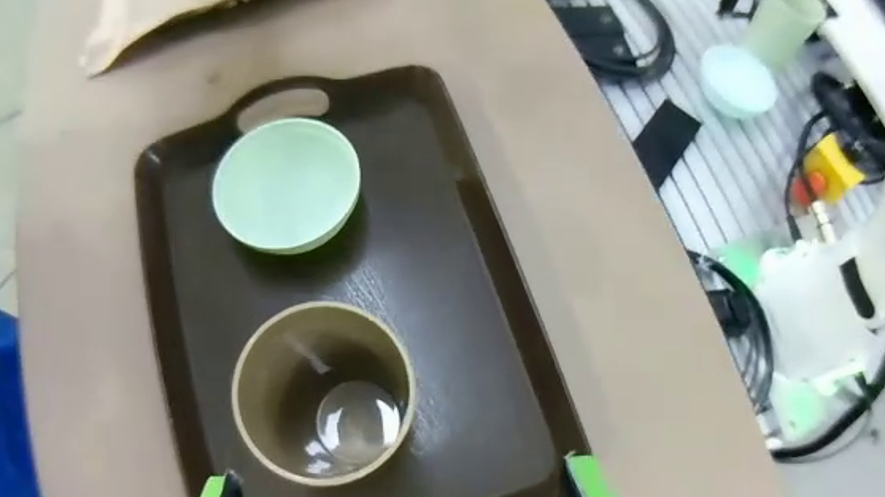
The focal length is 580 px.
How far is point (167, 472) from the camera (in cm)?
39.7
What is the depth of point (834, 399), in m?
0.56
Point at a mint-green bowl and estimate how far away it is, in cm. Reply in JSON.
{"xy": [289, 177], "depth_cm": 41.8}
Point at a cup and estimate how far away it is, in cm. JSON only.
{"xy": [790, 13], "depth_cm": 57.5}
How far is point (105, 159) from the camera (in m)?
0.48
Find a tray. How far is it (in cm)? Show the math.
Pixel: (420, 256)
Edge pixels: (168, 397), (513, 261)
Apparent size = √((513 − 168)² + (397 − 261)²) = 371 px
Physical size ≈ 28.3 cm
Depth = focal length × physical size ÷ apparent size = 580 × 28.3 ÷ 371 = 44.2 cm
